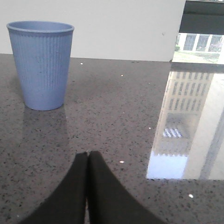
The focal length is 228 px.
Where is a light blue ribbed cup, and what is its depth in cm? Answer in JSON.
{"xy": [41, 63], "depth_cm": 27.4}
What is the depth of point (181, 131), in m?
0.289
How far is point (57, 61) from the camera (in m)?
0.279
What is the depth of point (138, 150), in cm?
24.8
